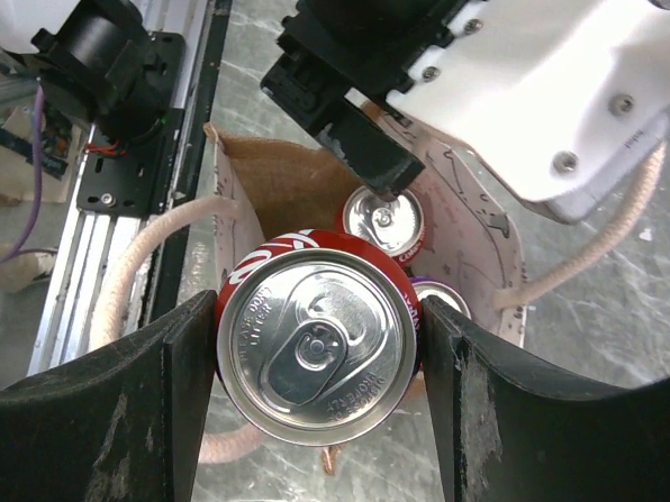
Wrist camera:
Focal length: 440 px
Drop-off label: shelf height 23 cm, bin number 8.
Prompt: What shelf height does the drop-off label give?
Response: The label gives a shelf height of 23 cm.

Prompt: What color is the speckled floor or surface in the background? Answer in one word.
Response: Gray

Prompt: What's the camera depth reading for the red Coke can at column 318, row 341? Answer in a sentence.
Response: Its depth is about 12.1 cm.

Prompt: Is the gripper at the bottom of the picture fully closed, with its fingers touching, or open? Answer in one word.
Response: Open

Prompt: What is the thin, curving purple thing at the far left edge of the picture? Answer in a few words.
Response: A purple cable

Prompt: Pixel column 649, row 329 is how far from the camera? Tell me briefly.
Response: Roughly 39.3 cm from the viewpoint.

